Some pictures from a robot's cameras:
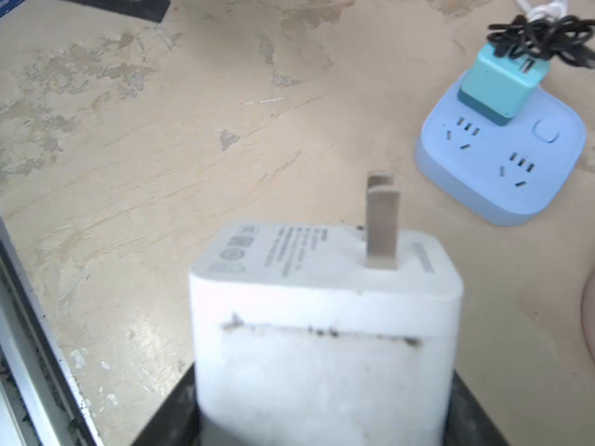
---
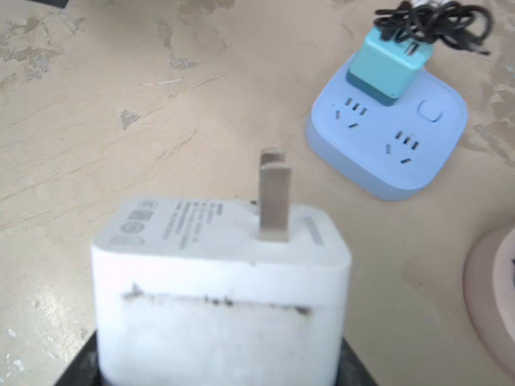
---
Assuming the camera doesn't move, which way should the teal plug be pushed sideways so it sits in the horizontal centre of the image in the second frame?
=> Left.
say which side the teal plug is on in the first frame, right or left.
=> Right.
